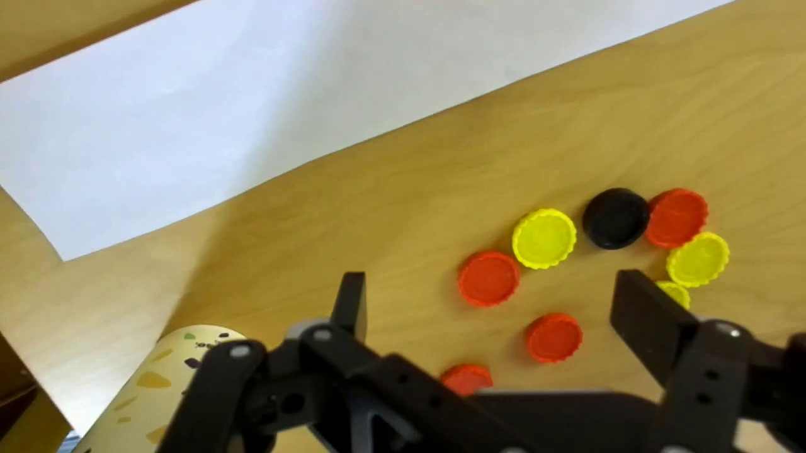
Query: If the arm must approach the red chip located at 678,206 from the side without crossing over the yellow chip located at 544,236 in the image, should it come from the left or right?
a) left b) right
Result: b) right
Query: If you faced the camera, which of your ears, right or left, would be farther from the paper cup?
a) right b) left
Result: b) left
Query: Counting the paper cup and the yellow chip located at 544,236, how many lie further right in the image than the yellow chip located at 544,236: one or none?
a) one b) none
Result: b) none
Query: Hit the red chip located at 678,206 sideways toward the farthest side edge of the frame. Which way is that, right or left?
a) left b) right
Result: a) left
